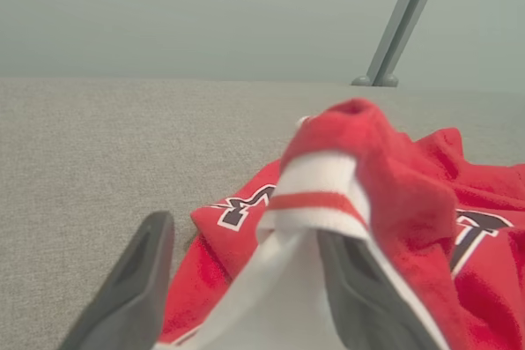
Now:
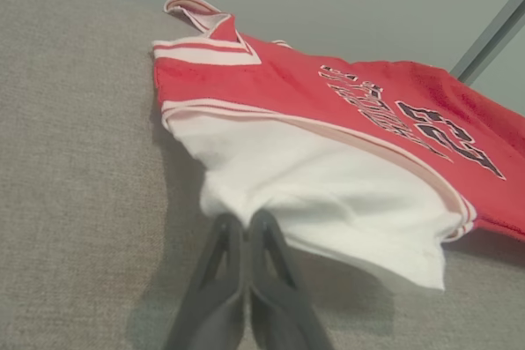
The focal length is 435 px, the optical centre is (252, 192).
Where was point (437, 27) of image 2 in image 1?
[354, 1]
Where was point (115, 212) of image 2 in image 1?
[15, 315]
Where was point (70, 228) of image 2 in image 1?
out of view
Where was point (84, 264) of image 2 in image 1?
out of view
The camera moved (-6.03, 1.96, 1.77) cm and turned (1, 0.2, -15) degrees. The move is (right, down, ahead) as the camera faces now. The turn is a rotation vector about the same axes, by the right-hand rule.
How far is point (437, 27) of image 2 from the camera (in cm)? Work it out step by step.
In image 1: (354, 1)
Lens distortion: small
Corrected for the turn = (354, 1) rotated by (-1, -0.2, 15) degrees = (396, 42)
Parallax in x = 396 - 437 = -41 px
Pixels from centre = 396 - 252 = 144 px
Depth = (focal length * move right - pixels from centre * move ahead) / parallax = (435 * (-6.03) - 144 * 1.77) / (-41) = (-2623.05 - 254.88) / (-41) = -2877.93 / (-41) = 70.2 cm
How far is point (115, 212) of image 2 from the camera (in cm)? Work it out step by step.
In image 1: (15, 315)
Lens distortion: small
Corrected for the turn = (15, 315) rotated by (-1, -0.2, 15) degrees = (-13, 257)
Parallax in x = -13 - 115 = -128 px
Pixels from centre = -13 - 252 = -265 px
Depth = (focal length * move right - pixels from centre * move ahead) / parallax = (435 * (-6.03) - (-265) * 1.77) / (-128) = (-2623.05 - (-469.05)) / (-128) = -2154 / (-128) = 16.8 cm
